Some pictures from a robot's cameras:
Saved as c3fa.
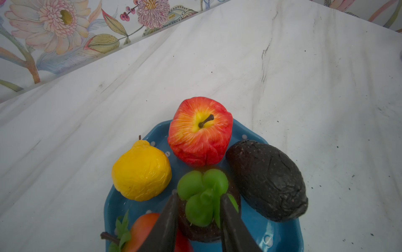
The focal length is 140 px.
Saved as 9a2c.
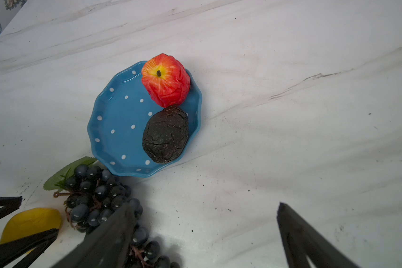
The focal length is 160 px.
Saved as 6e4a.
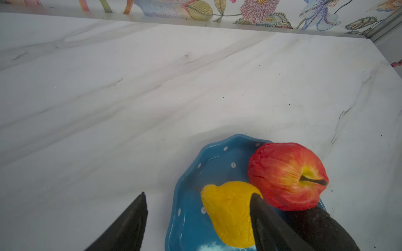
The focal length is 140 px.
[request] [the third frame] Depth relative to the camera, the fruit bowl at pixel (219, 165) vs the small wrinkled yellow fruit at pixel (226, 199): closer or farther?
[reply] farther
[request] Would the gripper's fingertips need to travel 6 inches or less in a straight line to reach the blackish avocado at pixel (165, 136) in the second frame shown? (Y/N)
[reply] Y
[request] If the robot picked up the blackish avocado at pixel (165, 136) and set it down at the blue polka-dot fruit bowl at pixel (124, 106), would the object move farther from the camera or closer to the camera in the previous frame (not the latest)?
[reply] farther
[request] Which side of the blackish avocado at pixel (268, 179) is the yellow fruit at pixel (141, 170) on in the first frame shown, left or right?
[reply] left
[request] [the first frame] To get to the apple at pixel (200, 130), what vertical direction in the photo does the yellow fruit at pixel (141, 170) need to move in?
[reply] up
